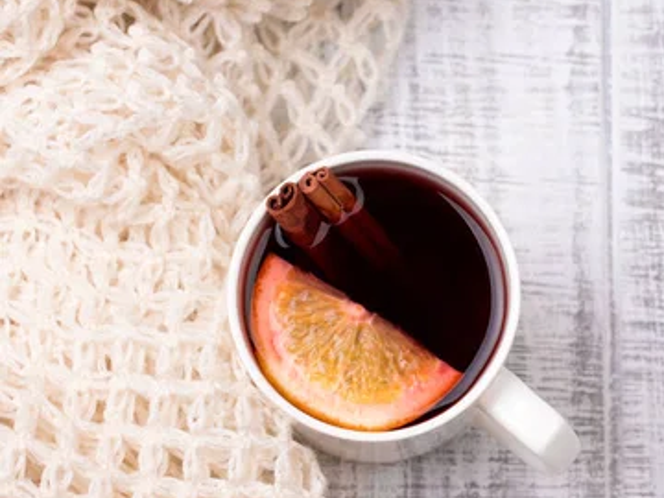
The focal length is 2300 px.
Q: how far apart the citrus fruit slice at (340, 355) and the white ceramic mug at (482, 395)
1. 5 mm
2. 10 mm
3. 20 mm
4. 42 mm
A: 4
Q: Judge whether the mug rim lies more than 1000 mm away from the camera.
1. Yes
2. No
A: 2
Q: How distant is the mug handle at (526, 425) from the mug rim at (491, 364)? Roughly is fine.
A: 21 mm
Q: How much distance separates the camera from the citrus fruit slice at (340, 355)?
1. 654 mm
2. 325 mm
A: 1
Q: What's the distance from my viewpoint to the mug handle?
1. 435 mm
2. 961 mm
3. 647 mm
A: 3
Q: Depth to the white ceramic mug, please.
1. 1408 mm
2. 3048 mm
3. 651 mm
A: 3
Q: What's the distance to the spot at (517, 203) from the camera position?
1. 365 mm
2. 734 mm
A: 2
Q: How far is the spot at (146, 15) from the spot at (521, 403)?
1. 1522 mm
2. 741 mm
3. 176 mm
4. 361 mm
A: 3
